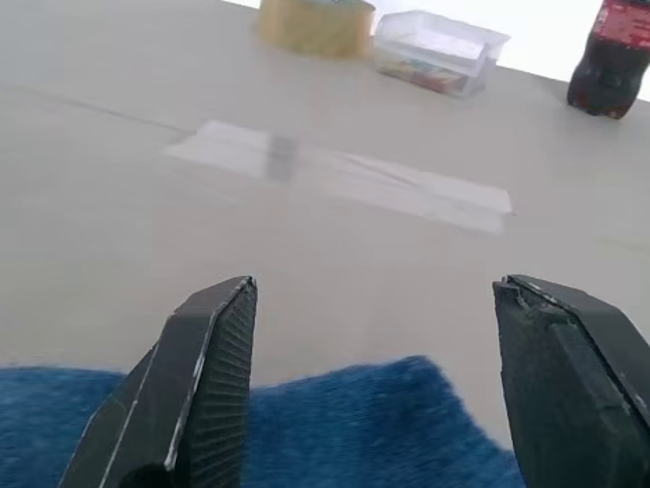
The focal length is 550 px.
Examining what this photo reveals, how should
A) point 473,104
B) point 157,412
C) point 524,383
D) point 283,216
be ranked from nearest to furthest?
point 157,412, point 524,383, point 283,216, point 473,104

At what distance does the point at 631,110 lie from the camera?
535 millimetres

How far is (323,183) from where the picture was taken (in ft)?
0.883

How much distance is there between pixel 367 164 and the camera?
30.0cm

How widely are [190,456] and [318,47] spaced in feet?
1.551

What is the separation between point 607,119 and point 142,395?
20.44 inches

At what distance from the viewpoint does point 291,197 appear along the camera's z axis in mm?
250

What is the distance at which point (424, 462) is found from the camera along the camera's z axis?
0.119 meters

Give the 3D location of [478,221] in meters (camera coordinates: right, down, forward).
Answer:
(0.074, -0.011, 0.264)

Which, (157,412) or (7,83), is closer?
(157,412)

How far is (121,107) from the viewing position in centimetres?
30.5

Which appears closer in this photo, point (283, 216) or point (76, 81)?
point (283, 216)

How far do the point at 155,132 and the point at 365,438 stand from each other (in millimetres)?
215

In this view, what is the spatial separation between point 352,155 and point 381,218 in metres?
0.069

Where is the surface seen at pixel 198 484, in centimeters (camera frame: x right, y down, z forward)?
(-1.5, 2.9, 6.5)

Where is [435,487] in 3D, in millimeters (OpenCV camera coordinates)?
(23, 51, 115)

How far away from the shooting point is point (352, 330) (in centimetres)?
16.7

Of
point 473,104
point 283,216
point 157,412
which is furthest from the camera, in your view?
point 473,104

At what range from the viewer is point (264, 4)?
1.688 feet

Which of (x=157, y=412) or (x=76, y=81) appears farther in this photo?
(x=76, y=81)

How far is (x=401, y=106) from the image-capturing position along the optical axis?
40.9 cm

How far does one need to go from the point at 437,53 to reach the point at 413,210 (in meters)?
0.279
